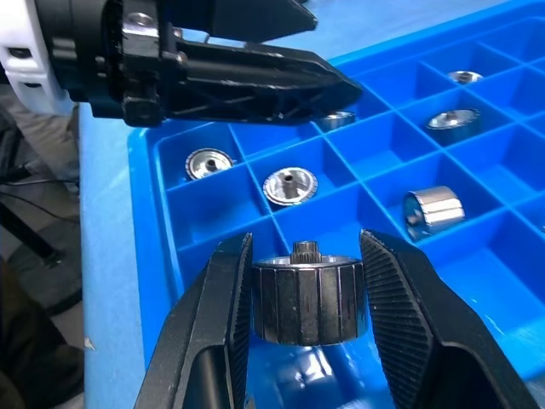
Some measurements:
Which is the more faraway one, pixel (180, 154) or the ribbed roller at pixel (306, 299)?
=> Probably pixel (180, 154).
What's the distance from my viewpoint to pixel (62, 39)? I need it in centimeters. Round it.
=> About 10 cm.
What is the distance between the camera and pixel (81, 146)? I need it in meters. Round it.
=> Looks like 0.34 m.
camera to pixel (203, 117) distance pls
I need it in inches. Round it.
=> The depth is 5 in.
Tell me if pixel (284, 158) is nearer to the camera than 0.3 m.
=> Yep
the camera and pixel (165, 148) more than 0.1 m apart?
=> Yep
